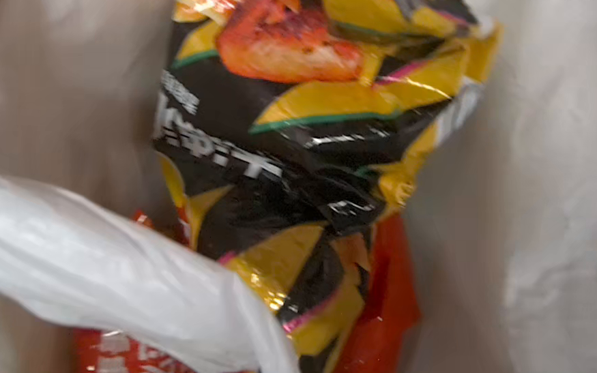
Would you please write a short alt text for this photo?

A shiny black and yellow food packet lies on top of red packaging against a pale, smooth background, with a white object in the lower left.

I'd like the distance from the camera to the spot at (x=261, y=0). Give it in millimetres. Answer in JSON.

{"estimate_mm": 154}

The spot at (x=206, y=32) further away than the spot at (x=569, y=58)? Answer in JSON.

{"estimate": true}

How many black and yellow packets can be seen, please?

There is one black and yellow packet.

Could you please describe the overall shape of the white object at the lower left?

It is long and rounded like a tube, slanting down toward the bottom of the photo.

